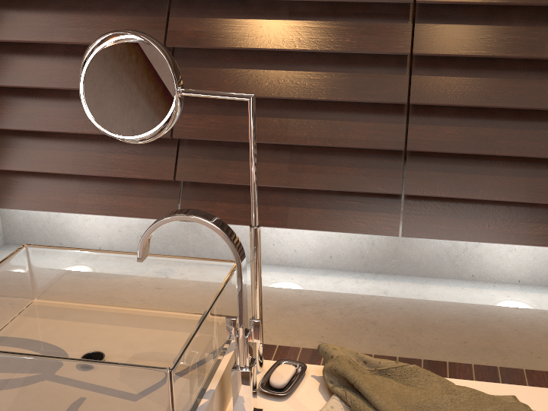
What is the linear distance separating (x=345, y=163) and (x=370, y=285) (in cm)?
57

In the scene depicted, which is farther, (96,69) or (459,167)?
(459,167)

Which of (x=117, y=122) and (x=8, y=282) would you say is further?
(x=8, y=282)

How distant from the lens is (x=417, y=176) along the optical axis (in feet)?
9.03

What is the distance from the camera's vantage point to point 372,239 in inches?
120

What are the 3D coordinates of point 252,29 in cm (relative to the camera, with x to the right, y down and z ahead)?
(-8, -70, 269)

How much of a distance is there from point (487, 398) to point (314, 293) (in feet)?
5.63

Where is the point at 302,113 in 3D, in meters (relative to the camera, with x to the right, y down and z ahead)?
(0.12, -0.38, 2.79)

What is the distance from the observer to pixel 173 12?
2771mm

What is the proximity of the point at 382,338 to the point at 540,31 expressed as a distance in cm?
128

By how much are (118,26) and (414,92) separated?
48.4 inches

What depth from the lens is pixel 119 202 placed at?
309cm

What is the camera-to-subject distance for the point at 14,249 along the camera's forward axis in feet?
11.2

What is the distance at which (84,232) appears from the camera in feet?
11.0

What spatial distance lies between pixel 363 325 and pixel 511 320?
0.58 meters

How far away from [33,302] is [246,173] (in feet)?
5.49

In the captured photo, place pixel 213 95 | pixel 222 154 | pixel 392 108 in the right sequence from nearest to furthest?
pixel 213 95 < pixel 392 108 < pixel 222 154

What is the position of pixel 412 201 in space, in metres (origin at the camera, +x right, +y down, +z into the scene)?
(0.59, -0.02, 2.83)

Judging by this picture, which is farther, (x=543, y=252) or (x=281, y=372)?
(x=543, y=252)

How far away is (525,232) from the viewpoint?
8.94 ft

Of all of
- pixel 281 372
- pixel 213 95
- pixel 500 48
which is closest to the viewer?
pixel 213 95

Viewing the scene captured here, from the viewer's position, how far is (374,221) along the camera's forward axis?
9.35ft

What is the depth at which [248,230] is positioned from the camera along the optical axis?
316 centimetres
